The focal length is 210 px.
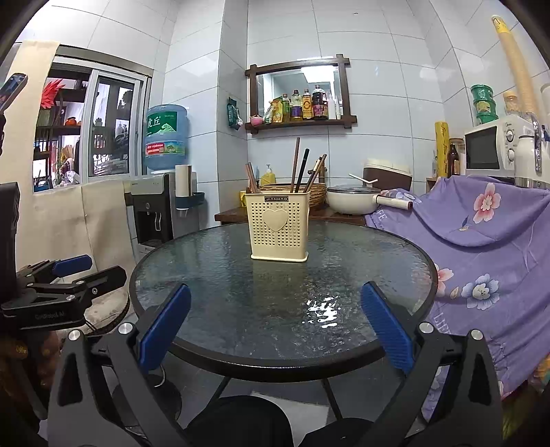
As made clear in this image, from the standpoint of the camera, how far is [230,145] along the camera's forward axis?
4.216 ft

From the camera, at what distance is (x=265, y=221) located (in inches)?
18.68

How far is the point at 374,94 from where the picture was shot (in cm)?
114.8

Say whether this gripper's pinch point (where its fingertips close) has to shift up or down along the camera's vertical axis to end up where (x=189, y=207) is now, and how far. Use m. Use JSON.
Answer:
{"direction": "up", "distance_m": 0.113}

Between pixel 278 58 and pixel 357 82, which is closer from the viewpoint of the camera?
pixel 357 82

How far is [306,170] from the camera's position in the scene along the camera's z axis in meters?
1.418

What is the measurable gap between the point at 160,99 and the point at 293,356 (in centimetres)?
167.9

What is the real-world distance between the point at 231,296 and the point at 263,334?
112 mm

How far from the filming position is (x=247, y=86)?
140.1 centimetres

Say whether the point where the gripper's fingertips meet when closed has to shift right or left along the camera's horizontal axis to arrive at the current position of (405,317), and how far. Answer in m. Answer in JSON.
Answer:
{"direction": "right", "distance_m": 0.060}

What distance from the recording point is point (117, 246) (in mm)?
991

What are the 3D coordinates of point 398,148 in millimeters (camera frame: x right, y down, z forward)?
(827, -489, 1185)

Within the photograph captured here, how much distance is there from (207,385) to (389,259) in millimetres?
977

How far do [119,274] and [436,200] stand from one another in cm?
120.5

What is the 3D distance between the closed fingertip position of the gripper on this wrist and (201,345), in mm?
176

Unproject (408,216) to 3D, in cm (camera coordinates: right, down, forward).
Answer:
(57.8, -2.2, 78.7)

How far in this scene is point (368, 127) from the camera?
1218mm

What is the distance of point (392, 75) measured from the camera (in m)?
1.057

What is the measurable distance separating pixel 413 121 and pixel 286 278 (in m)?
1.405

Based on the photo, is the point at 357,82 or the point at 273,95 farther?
the point at 273,95

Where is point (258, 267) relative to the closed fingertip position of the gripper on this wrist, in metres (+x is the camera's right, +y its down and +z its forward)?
(-0.037, 0.065, 0.331)

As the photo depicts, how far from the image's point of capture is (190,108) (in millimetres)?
1145

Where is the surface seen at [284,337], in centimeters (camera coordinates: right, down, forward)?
(1.2, 14.7, 23.9)

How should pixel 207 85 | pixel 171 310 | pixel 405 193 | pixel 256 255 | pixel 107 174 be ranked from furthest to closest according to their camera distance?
pixel 207 85
pixel 107 174
pixel 405 193
pixel 256 255
pixel 171 310

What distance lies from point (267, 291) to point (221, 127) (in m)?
1.110

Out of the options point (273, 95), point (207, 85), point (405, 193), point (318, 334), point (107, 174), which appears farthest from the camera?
point (273, 95)

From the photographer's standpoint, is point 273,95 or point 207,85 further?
point 273,95
